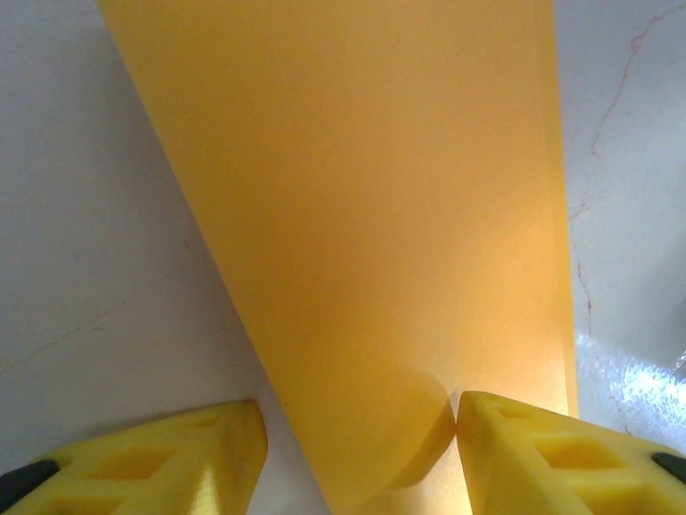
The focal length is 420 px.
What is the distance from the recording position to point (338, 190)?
86mm

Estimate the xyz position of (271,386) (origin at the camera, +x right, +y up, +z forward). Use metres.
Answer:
(-0.015, -0.028, 0.090)

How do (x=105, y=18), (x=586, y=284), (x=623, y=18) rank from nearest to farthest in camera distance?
(x=105, y=18)
(x=623, y=18)
(x=586, y=284)

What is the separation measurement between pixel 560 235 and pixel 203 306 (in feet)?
0.32

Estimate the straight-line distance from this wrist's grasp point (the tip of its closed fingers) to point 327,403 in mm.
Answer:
6

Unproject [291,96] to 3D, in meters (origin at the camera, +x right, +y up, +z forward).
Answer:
(-0.010, 0.029, 0.077)

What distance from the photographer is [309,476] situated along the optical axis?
103 mm

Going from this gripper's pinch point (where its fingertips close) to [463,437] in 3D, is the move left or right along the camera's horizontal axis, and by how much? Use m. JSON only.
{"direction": "right", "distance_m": 0.024}

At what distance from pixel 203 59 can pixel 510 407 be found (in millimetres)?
84

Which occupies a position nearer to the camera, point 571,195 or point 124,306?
point 124,306

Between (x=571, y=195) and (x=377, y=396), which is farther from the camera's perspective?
(x=571, y=195)

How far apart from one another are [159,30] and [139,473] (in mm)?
72

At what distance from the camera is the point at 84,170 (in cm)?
6.6

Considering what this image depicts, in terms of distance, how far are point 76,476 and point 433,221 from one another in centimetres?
8.1

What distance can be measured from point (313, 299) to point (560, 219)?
0.08 meters

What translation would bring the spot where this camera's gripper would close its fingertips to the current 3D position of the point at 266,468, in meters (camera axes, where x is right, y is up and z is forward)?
(-0.019, -0.014, 0.003)

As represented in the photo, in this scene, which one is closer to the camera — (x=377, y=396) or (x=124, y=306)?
(x=124, y=306)

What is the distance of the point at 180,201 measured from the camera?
74mm

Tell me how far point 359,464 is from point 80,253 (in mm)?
76

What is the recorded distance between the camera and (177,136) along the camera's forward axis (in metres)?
0.07

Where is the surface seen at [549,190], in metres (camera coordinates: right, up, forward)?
(0.056, 0.018, 0.114)

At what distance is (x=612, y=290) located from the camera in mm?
140

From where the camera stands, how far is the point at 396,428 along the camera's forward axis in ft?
0.34

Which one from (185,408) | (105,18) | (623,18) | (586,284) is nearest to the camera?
(105,18)

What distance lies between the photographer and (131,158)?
6.9cm

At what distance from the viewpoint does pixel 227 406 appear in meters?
0.09

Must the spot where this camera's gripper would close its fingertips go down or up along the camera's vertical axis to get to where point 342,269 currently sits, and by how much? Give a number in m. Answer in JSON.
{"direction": "up", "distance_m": 0.032}
